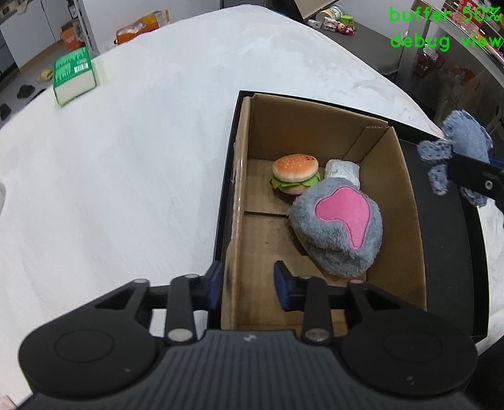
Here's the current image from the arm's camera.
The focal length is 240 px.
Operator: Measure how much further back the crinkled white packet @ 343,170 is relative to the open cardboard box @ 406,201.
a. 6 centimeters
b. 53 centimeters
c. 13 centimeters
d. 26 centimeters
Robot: a.
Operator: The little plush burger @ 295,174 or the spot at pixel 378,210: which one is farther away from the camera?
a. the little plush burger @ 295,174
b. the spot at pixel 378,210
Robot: a.
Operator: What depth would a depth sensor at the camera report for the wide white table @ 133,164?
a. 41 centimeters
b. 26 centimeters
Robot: b.
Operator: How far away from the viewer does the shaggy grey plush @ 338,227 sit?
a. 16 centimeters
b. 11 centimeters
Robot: a.
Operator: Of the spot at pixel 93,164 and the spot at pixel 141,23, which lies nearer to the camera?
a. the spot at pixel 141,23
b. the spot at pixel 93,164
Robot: b.
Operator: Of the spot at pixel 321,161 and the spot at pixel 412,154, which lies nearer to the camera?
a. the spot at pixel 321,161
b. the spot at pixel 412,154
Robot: a.
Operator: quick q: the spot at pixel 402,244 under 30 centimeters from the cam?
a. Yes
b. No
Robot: a.
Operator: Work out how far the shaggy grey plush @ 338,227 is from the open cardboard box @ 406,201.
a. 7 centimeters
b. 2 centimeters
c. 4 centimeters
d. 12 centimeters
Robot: a.
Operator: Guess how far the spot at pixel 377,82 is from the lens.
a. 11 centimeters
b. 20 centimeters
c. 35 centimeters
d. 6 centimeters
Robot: c.
